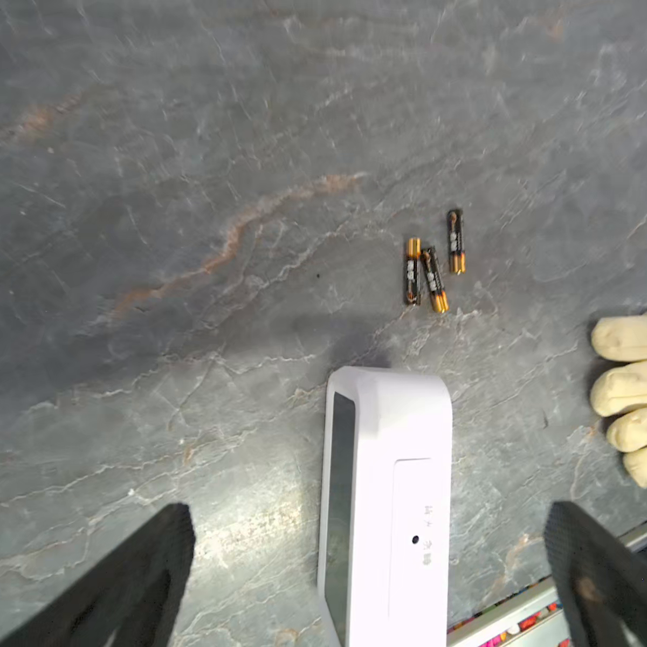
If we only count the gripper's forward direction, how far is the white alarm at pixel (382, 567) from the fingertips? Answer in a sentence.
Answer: Measured along the approach axis, the fingertips are short of the white alarm at pixel (382, 567) by 3.6 centimetres.
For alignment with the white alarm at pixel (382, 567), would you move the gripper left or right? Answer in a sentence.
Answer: Relative to my fingers, the white alarm at pixel (382, 567) is on my right.
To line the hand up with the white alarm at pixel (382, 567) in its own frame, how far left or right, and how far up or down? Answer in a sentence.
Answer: To center the white alarm at pixel (382, 567) on the tool axis, the gripper moves 1.0 centimetres to the right and 7.8 centimetres down.
